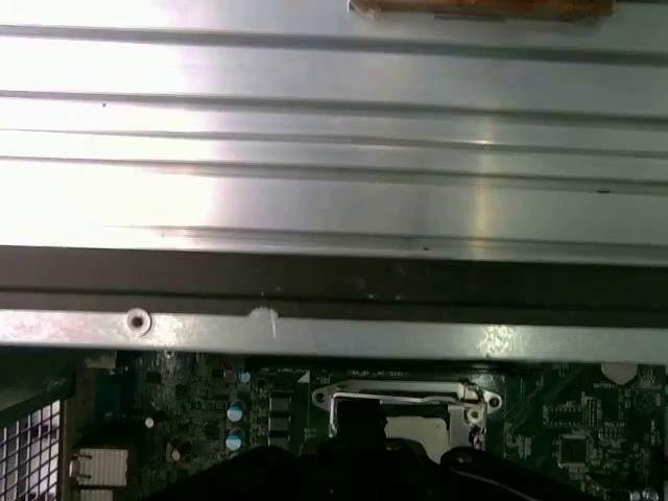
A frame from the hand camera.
(1) What's the z-distance of the spot at pixel 314,224 from the camera?
A. 1166 mm B. 2508 mm C. 252 mm D. 542 mm
Solution: C
(2) Pick the nearer of the spot at pixel 304,60 and the spot at pixel 452,287.
A. the spot at pixel 304,60 B. the spot at pixel 452,287
Solution: B
(3) depth from camera for the spot at pixel 303,270
A. 75 mm B. 133 mm
Solution: A
(4) Tell me the distance between the camera and the spot at pixel 435,303.
A. 75 mm B. 42 mm C. 24 mm D. 14 mm
Solution: A
(5) Distance from camera to the spot at pixel 660,292: does it exceed 100 mm?
A. No B. Yes
Solution: A
(6) What's the range from the camera to the spot at pixel 291,447?
A. 221 mm B. 69 mm C. 102 mm D. 150 mm
Solution: A
(7) What distance is there between the spot at pixel 452,287 and the spot at pixel 660,292?
A. 23 mm B. 8 mm C. 39 mm D. 13 mm
Solution: C
